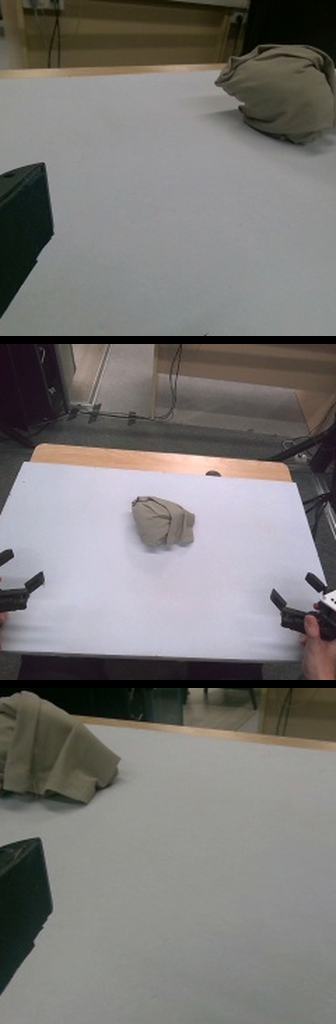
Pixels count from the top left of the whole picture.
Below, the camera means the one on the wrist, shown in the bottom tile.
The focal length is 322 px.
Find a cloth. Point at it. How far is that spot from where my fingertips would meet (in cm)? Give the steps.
Where the fingertips would meet: pixel (210, 873), depth ≈ 11.2 cm
Cloth: pixel (37, 749), depth ≈ 30.3 cm
Ahead = object depth - fingertip depth = 30.3 - 11.2 = 19.1 cm
Right of the fingertips ≈ -14.9 cm
Down from the fingertips ≈ -10.7 cm
Total distance = √(ahead² + right² + down²) = √(19.1² + (-14.9)² + (-10.7)²) = 26.5 cm
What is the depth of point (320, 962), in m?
0.162
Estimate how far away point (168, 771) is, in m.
0.367
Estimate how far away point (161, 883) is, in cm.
21.7
